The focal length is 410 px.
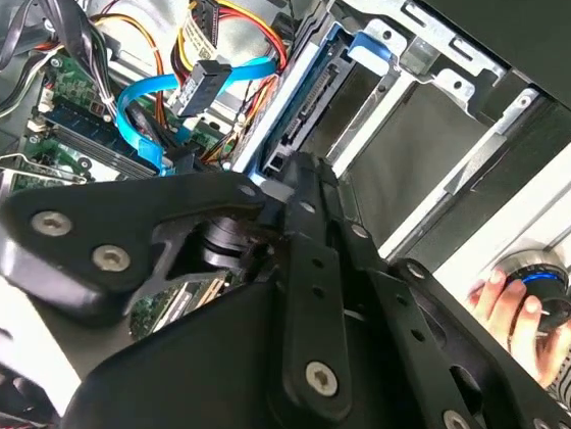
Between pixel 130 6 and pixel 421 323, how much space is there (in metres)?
0.302

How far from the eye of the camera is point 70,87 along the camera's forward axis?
0.309 metres

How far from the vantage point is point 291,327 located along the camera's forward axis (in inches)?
2.77

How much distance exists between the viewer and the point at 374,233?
0.263 meters

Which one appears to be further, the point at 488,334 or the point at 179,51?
the point at 179,51

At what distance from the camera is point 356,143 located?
18.2 centimetres

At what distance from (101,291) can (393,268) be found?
0.080 meters

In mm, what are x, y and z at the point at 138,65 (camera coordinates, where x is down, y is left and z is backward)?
(-116, 115, -310)

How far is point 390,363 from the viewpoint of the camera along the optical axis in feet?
0.264

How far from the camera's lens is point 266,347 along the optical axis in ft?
0.237

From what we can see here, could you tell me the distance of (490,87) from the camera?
15.4 cm

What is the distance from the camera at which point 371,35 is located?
0.153m

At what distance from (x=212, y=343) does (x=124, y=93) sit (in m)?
0.156

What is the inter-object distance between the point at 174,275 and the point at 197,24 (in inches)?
5.10

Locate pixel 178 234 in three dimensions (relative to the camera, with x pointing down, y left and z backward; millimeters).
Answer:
(5, 25, -95)

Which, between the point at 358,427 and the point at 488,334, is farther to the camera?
the point at 488,334

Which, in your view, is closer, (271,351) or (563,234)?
(271,351)

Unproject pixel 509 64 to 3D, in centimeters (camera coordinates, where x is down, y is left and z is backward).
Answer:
(-5.4, -8.0, -14.3)

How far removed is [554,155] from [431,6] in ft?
0.261

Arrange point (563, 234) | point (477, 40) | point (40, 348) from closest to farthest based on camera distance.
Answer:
point (40, 348), point (477, 40), point (563, 234)

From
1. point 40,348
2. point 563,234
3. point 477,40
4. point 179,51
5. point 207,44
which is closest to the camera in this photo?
point 40,348

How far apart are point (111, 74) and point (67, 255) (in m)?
0.291

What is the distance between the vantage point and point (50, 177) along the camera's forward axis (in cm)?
33.5
